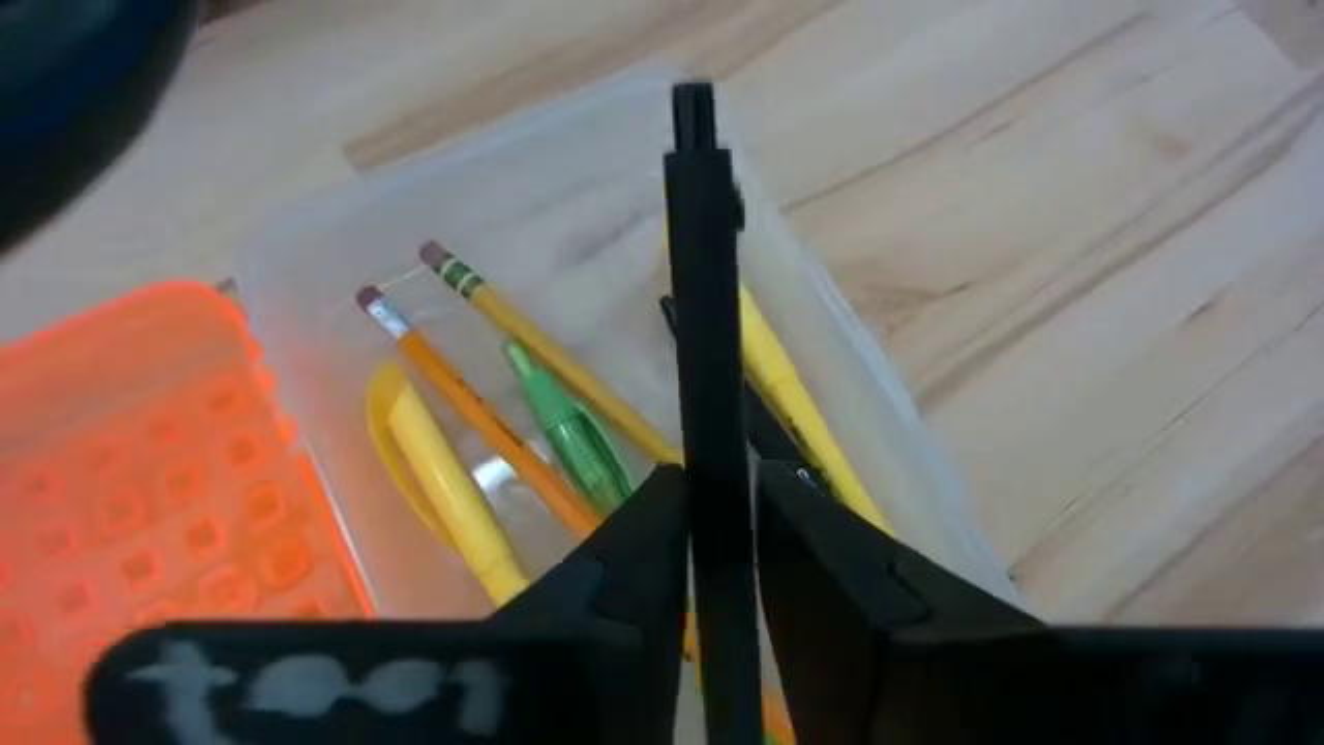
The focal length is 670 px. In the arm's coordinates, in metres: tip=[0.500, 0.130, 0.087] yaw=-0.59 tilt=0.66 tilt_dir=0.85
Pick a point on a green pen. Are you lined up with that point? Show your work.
Green pen: pixel (567, 431)
Where the gripper would land if lowered vertically: (728, 496)
Error right in the picture ~ -0.029 m
Error up in the picture ~ 0.026 m
Picture right, in the arm's axes = (cos(yaw), sin(yaw)) = (cos(-0.59), sin(-0.59)) = (0.831, -0.556)
Picture up, in the arm's axes = (-sin(yaw), cos(yaw)) = (0.556, 0.831)
Move = error right * picture right + error up * picture up = -0.029 * (0.831, -0.556) + 0.026 * (0.556, 0.831) = (-0.010, 0.038) m
New position = tip + move = (0.500, 0.130) + (-0.010, 0.038) = (0.490, 0.168) m
Distance to move = sqrt((-0.010)**2 + 0.038**2) = 0.039 m
Lined up (within 0.02 m)? 0.039 >= 0.02, so no
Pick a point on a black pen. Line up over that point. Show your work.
Black pen: pixel (700, 394)
Where the gripper would land if lowered vertically: (728, 496)
Error right in the picture ~ -0.007 m
Error up in the picture ~ 0.011 m
Picture right, in the arm's axes = (cos(yaw), sin(yaw)) = (cos(-0.59), sin(-0.59)) = (0.831, -0.556)
Picture up, in the arm's axes = (-sin(yaw), cos(yaw)) = (0.556, 0.831)
Move = error right * picture right + error up * picture up = -0.007 * (0.831, -0.556) + 0.011 * (0.556, 0.831) = (0.000, 0.013) m
New position = tip + move = (0.500, 0.130) + (0.000, 0.013) = (0.500, 0.143) m
Distance to move = sqrt(0.000**2 + 0.013**2) = 0.013 m
Already lined up (within 0.02 m)? 0.013 < 0.02, so yes
